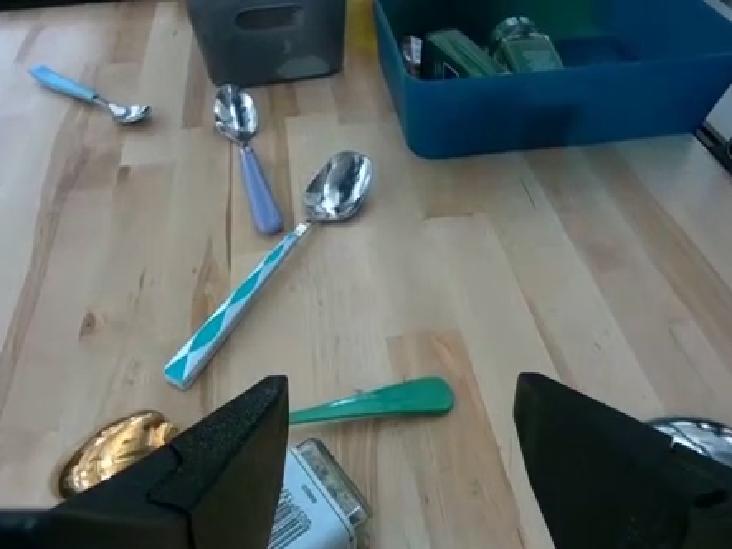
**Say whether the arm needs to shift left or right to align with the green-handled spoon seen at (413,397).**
Right, as far as I can tell.

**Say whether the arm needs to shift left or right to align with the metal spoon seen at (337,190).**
Left, as far as I can tell.

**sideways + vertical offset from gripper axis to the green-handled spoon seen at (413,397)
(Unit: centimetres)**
It's 1.9 cm to the right and 8.3 cm down.

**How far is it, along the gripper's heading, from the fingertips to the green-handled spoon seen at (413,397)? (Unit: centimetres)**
About 14.2 cm along the axis.

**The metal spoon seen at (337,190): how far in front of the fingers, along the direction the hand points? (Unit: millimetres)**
269 mm more.

